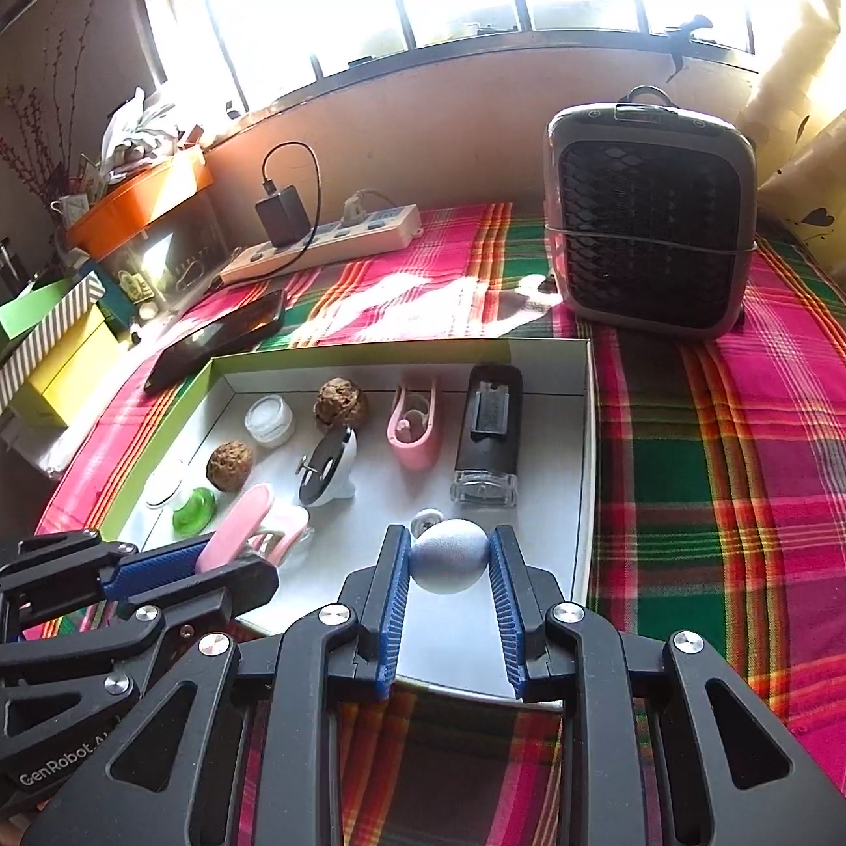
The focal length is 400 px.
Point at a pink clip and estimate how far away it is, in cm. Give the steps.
Location: (414, 430)
Edges: (387, 429), (439, 424)
Size in the image = sqrt((439 - 387)^2 + (429 - 424)^2) = 52 px
Real size: about 2.4 cm
Distance from the camera = focal length * real size / size in the image = 400 * 2.4 / 52 = 18.5 cm
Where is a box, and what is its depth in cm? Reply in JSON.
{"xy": [450, 641], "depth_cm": 13.3}
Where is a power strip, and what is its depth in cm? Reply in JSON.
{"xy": [388, 230], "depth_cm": 35.5}
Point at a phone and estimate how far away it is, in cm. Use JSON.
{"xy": [254, 321], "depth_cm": 31.6}
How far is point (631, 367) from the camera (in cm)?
20.2
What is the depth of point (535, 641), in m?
0.072
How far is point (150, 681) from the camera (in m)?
0.061
